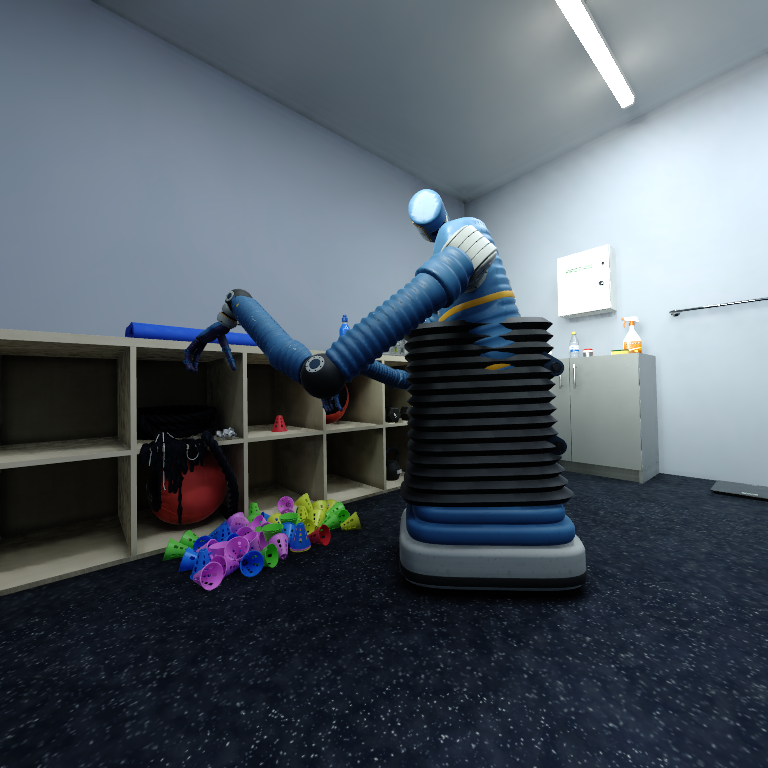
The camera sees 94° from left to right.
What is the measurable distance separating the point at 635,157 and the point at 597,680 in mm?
3155

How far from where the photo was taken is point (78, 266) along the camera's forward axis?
5.398 feet

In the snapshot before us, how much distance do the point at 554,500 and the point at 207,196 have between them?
229.5 cm

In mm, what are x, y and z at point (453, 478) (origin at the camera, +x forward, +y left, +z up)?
(1067, -210, -286)

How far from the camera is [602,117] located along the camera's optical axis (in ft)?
8.19

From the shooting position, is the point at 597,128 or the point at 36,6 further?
the point at 597,128

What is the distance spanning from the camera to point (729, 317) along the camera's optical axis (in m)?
2.15

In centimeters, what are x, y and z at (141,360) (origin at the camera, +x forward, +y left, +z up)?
(177.9, 122.3, 11.9)

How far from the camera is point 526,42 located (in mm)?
1944

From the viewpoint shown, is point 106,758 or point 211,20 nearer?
point 106,758

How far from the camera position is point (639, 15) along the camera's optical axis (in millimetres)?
1813

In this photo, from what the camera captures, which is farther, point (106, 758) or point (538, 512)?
point (538, 512)

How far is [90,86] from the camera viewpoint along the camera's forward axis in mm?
1691

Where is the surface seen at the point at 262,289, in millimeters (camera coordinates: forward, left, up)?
(2217, 764, 594)

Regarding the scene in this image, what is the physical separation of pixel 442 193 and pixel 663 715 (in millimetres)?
3687

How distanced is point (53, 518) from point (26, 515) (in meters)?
0.09

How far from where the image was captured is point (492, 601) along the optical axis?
3.235 ft

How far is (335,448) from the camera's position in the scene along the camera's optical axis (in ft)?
7.98

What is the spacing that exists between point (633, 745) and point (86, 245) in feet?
8.07

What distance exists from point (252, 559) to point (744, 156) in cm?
336.8

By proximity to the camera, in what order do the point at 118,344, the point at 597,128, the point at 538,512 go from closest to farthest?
the point at 538,512
the point at 118,344
the point at 597,128

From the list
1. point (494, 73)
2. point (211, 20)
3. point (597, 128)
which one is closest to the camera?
point (211, 20)

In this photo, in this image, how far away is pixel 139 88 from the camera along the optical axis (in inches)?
71.62
